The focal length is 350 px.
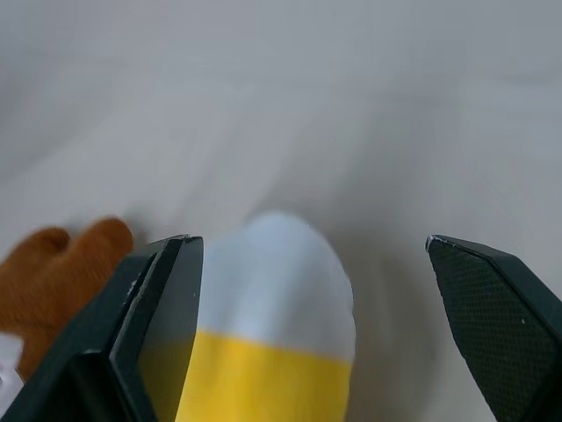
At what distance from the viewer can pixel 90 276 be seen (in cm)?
15.9

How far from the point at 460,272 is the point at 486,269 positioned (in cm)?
1.1

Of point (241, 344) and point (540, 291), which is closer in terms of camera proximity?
point (540, 291)

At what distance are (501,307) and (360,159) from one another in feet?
0.42

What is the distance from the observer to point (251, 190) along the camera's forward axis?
0.19m

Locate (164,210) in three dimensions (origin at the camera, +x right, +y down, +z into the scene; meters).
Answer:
(-0.064, 0.000, 0.193)

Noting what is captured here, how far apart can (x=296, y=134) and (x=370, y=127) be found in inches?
1.67

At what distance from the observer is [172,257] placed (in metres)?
0.08

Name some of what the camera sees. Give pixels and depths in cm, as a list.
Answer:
- egg (272,324): 12.4 cm

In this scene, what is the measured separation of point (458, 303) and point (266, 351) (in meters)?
0.06

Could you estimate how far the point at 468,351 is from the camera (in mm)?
82

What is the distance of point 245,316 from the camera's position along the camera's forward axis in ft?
0.42

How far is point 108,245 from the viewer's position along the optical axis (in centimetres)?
16.8

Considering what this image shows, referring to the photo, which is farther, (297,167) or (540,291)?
(297,167)

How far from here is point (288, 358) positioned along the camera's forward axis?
11.8 centimetres

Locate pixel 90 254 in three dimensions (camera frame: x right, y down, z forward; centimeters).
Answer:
(-9.0, 2.1, 16.4)

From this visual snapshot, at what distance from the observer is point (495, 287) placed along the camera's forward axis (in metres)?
0.07

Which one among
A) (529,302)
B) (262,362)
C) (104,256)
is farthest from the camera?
(104,256)
